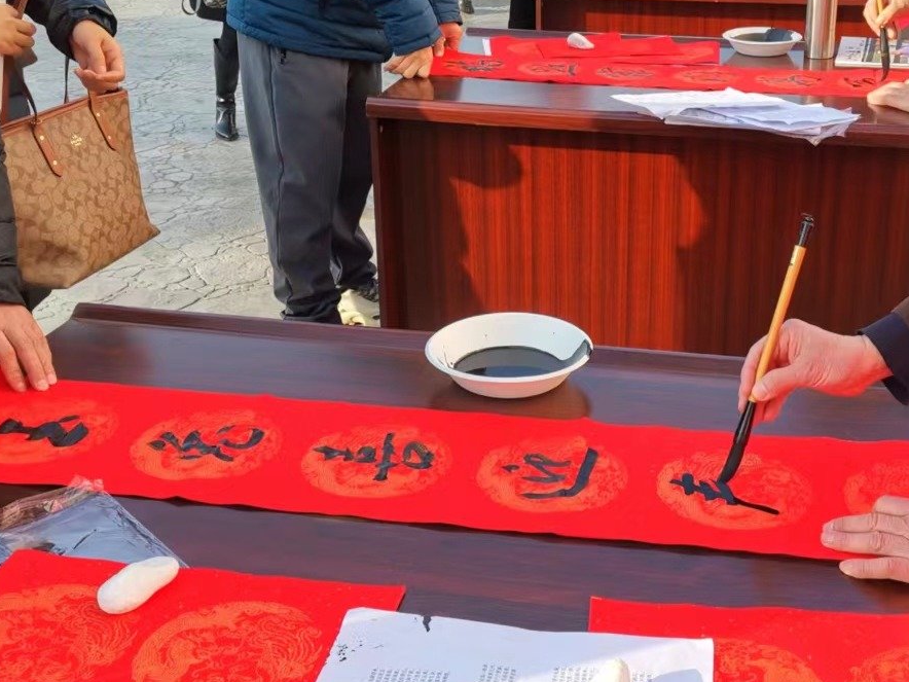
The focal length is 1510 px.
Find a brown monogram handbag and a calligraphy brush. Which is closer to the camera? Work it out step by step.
Brown monogram handbag: pixel (72, 183), depth ≈ 221.3 cm
Calligraphy brush: pixel (768, 352), depth ≈ 172.5 cm
Comparison: 172.5 < 221.3
Closer to the camera: calligraphy brush
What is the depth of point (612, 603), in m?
1.501
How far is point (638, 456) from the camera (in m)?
1.747
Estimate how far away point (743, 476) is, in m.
1.709
